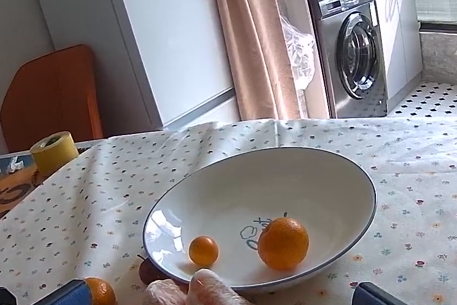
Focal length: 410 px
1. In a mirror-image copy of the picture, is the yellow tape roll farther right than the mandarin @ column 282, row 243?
yes
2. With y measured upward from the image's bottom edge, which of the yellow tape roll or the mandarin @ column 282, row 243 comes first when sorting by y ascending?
the mandarin
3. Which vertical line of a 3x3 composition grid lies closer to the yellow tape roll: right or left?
left
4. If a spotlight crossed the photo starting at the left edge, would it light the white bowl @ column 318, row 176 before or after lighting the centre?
after
